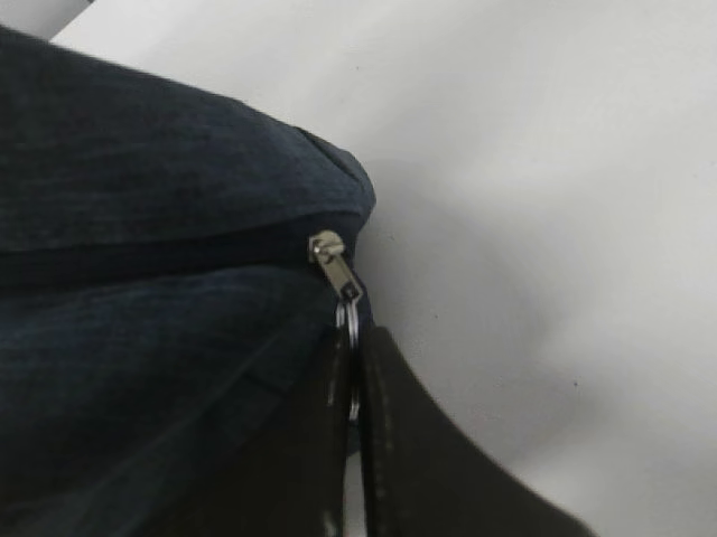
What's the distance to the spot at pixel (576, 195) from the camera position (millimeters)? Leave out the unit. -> 208
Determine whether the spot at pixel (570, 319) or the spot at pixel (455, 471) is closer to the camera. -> spot at pixel (455, 471)
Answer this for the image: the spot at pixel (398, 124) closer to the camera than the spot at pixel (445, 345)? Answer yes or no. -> no
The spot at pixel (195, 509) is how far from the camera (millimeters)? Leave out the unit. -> 60
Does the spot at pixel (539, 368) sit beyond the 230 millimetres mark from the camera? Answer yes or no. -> no
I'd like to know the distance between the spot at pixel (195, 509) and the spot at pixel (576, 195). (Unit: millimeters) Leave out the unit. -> 185
